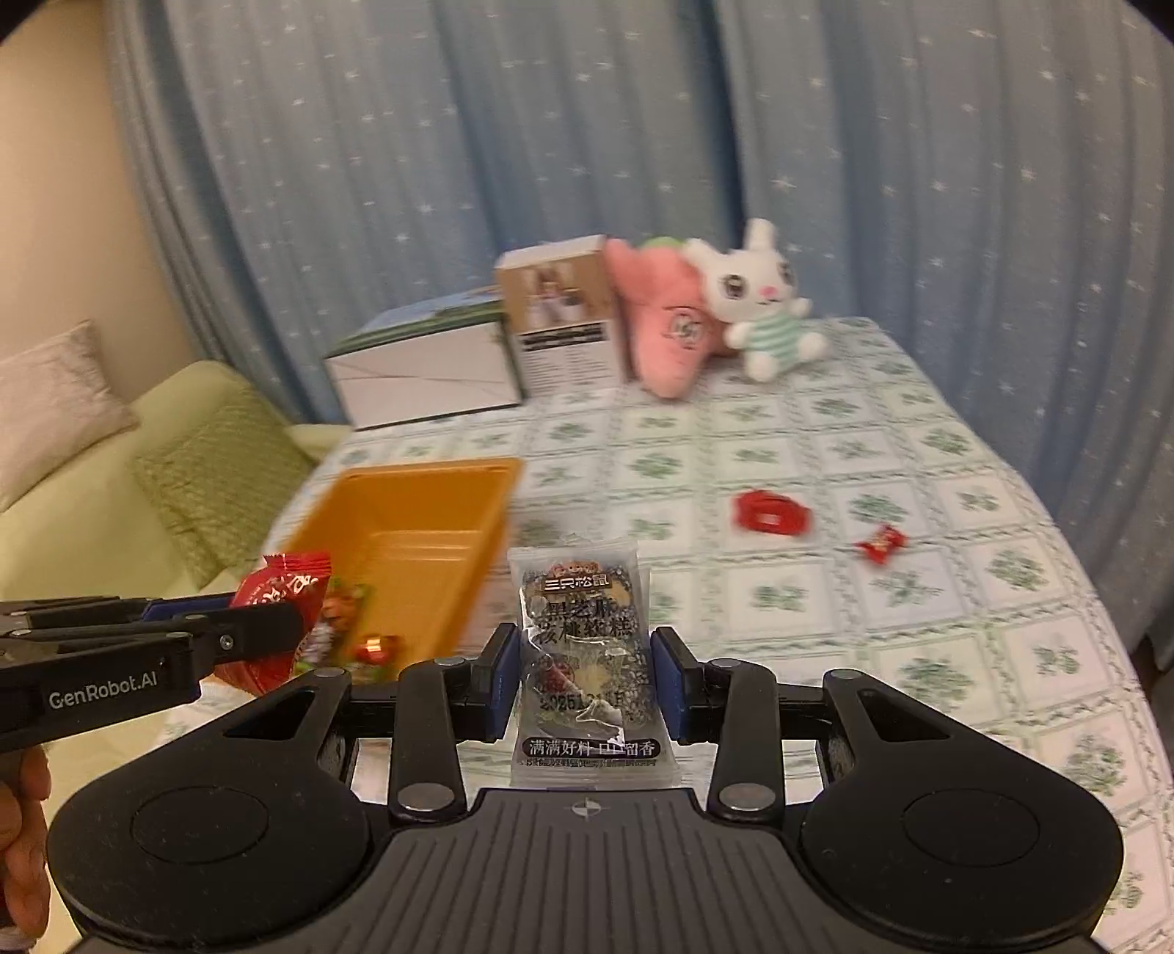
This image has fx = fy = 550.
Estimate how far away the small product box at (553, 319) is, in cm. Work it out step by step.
Real size ≈ 13.8 cm
Endpoints: (510, 328), (617, 307)
Size in pixels = sqrt((617 - 510)^2 + (328 - 307)^2) = 109 px
Depth = focal length * real size / size in pixels = 550 * 13.8 / 109 = 69.6 cm
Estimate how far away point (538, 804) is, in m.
0.056
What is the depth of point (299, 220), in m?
1.039
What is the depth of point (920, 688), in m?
0.292
